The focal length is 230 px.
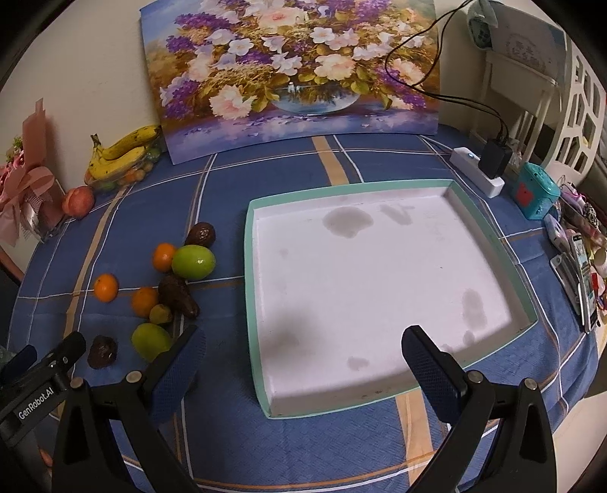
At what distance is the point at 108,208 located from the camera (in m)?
0.346

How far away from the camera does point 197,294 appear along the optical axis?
0.231 meters

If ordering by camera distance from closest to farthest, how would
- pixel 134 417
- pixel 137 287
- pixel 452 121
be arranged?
pixel 134 417, pixel 137 287, pixel 452 121

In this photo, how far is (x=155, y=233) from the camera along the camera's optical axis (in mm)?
288

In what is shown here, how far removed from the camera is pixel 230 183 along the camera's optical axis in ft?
1.086

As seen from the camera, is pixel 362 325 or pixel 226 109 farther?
pixel 226 109

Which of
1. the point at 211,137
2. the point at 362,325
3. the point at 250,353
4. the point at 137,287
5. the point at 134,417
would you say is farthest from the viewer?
the point at 211,137

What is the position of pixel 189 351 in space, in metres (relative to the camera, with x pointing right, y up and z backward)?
(-0.048, -0.039, -0.086)

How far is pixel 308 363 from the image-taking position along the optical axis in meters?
0.184

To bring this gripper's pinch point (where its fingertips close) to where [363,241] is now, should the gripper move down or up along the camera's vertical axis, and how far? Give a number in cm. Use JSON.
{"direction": "up", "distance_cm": 5.7}

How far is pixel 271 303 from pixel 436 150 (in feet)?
1.406

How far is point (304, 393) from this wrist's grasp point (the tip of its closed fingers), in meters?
0.083

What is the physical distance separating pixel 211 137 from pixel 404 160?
1.177 feet

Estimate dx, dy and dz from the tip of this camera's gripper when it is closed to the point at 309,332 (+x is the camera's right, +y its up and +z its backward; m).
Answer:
(0.005, -0.027, -0.071)

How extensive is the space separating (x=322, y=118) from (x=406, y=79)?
202 millimetres

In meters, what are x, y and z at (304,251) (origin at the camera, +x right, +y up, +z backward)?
(0.002, 0.009, -0.250)

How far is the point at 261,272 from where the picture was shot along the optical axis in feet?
0.783

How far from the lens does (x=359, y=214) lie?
0.908 feet

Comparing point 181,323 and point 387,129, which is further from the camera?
point 387,129

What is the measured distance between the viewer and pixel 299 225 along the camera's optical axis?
0.890 feet

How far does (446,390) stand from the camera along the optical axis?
6.1cm

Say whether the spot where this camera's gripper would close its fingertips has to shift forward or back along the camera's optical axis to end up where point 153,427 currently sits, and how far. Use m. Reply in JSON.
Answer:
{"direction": "back", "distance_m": 0.088}

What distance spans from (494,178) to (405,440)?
409 mm

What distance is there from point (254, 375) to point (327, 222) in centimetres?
18.5

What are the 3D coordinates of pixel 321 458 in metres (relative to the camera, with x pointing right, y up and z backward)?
(0.015, -0.159, -0.136)

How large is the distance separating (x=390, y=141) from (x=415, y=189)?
0.571 feet

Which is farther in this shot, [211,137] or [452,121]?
[452,121]
